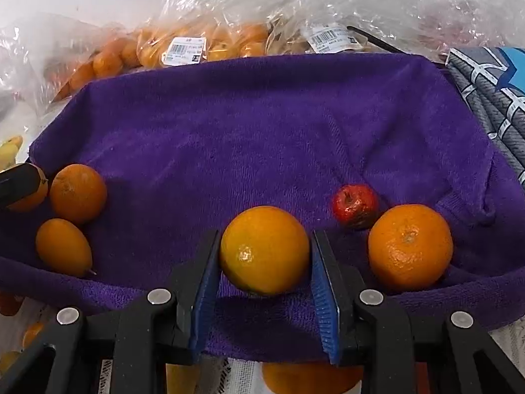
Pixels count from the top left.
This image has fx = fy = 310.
[request] Planning a pinch grasp on the small red fruit: how wide is it?
[reply] 1.0 inches
[request] Tell me how far it is between the yellow-orange orange at (264, 251) and the purple towel at (260, 141).
[reply] 5.0 inches
[request] How far is the big tangerine from me, looking through this camera?
[reply] 4.5 inches
